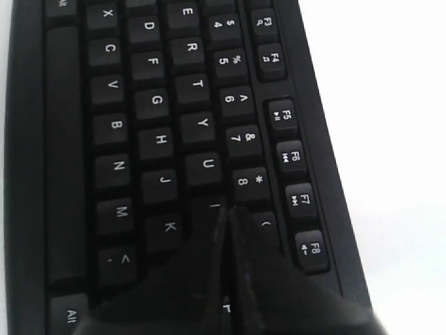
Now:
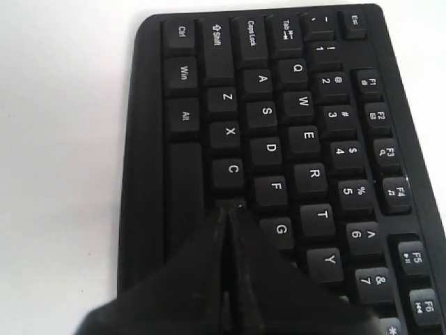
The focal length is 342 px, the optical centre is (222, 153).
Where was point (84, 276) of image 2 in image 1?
out of view
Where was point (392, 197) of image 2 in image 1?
[267, 62]
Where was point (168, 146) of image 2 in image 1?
[46, 32]
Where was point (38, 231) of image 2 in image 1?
out of view
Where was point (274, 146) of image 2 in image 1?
[152, 25]
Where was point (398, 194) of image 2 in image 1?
[273, 59]
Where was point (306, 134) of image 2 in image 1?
[185, 11]
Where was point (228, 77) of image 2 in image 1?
out of view
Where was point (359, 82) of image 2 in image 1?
out of view
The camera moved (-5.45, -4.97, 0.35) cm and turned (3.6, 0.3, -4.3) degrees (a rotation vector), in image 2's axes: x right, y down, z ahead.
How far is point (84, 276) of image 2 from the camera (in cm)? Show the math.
Same point in image 1: out of view, so can't triangulate
Estimated depth ~ 15.9 cm
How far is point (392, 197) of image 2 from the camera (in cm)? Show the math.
Same point in image 1: (267, 62)
Lens distortion: small
Without the rotation = (267, 62) rotated by (-3.6, -0.3, 4.3) degrees = (270, 88)
Disparity in x = 270 - 392 = -122 px
Pixels from centre = 270 - 222 = 48 px
Depth = (focal length * move right - pixels from centre * move ahead) / disparity = (342 * (-5.45) - 48 * 0.35) / (-122) = (-1863.9 - 16.8) / (-122) = -1880.7 / (-122) = 15.4 cm
